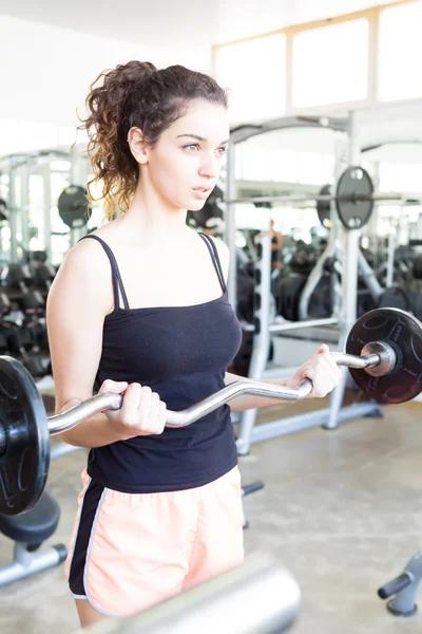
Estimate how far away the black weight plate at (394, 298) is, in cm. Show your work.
Edges: (377, 301), (409, 301)
Actual size ≈ 19.1 cm
Size in pixels = 409 - 377 = 32 px
Focal length ≈ 690 px
Depth = focal length · actual size / size in pixels = 690 · 19.1 / 32 = 411.8 cm
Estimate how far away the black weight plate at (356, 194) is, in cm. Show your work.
Edges: (355, 166), (353, 230)
Actual size ≈ 34.5 cm
Size in pixels = √((355 - 353)² + (230 - 166)²) = 64 px
Depth = focal length · actual size / size in pixels = 690 · 34.5 / 64 = 372.0 cm
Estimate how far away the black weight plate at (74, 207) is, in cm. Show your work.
Edges: (74, 184), (74, 229)
Actual size ≈ 28.7 cm
Size in pixels = 229 - 184 = 45 px
Depth = focal length · actual size / size in pixels = 690 · 28.7 / 45 = 440.1 cm
